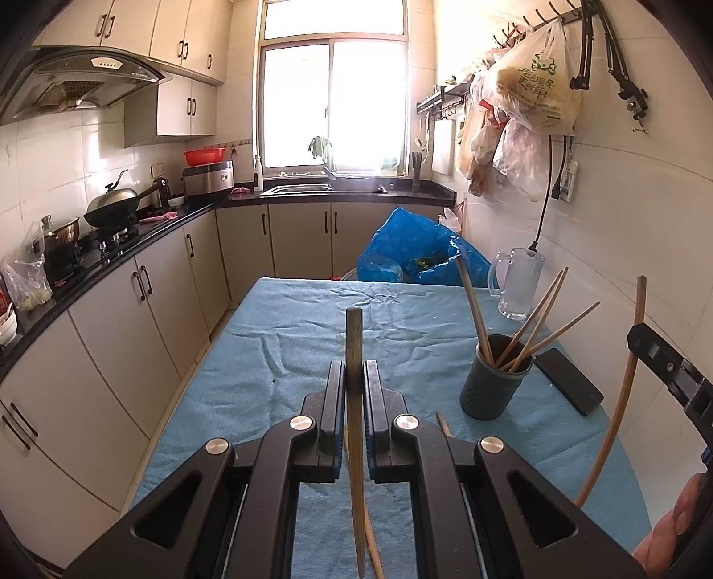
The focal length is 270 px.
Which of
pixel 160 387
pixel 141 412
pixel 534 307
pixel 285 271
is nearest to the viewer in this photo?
pixel 534 307

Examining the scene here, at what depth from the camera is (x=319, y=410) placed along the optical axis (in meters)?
0.088

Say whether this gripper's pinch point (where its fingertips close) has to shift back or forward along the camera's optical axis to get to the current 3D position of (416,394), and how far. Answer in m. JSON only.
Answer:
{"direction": "forward", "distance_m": 0.250}

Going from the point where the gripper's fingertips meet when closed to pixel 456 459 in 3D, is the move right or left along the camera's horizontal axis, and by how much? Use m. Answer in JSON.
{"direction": "right", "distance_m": 0.030}

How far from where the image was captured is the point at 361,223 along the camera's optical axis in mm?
1528

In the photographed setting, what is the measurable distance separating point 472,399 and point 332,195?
1.359 meters

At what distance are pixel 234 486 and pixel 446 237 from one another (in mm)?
934

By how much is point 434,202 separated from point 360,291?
106.9cm

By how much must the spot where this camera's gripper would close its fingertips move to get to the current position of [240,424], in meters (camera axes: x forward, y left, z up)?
(0.187, 0.152, -0.135)

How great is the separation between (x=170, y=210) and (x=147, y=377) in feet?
3.139

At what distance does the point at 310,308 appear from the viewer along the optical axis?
0.577 meters

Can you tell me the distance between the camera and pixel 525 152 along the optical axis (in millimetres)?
611

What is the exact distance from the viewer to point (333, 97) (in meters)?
1.660

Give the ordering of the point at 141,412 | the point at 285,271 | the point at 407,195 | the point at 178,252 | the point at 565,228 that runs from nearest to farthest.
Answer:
1. the point at 565,228
2. the point at 141,412
3. the point at 178,252
4. the point at 407,195
5. the point at 285,271

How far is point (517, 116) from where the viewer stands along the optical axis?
19.66 inches

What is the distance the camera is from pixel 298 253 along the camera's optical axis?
1.620 m

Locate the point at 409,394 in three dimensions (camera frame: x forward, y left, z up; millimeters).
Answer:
(381, -82, -143)

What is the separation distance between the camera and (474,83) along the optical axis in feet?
2.192

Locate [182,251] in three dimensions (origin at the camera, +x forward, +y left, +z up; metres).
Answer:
(1.176, 0.865, 0.234)

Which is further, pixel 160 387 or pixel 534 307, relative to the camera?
pixel 160 387

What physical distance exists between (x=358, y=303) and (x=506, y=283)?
0.345 meters

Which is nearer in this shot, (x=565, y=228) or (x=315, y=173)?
(x=565, y=228)

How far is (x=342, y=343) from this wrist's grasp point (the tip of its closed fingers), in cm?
35.5

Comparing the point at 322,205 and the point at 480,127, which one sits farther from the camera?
the point at 322,205

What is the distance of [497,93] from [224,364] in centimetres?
86.6

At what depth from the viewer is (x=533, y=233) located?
72.8 cm

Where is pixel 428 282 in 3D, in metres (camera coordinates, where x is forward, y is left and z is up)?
(0.734, -0.203, 0.043)
